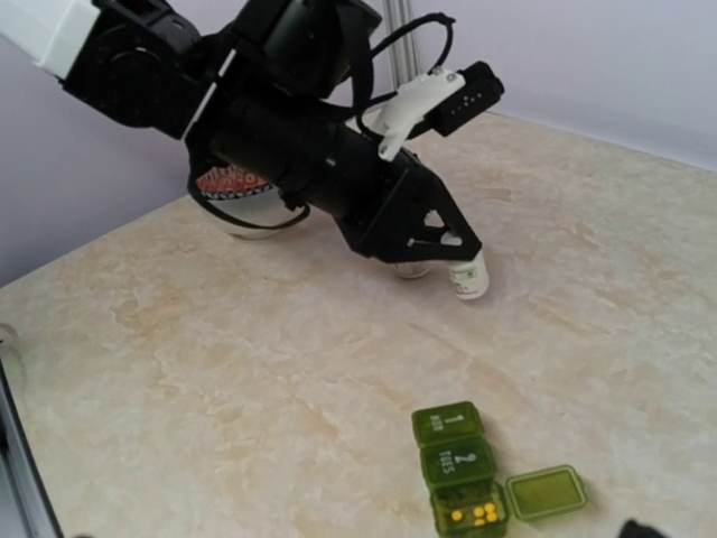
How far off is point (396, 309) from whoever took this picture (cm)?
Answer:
Close to 47.4 cm.
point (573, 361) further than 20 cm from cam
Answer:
Yes.
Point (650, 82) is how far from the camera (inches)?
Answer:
It's 24.8 in away.
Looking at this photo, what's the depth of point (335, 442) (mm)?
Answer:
It's about 369 mm away.
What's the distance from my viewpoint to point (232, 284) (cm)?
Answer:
It's 54.3 cm away.
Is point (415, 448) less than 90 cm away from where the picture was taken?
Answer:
Yes.
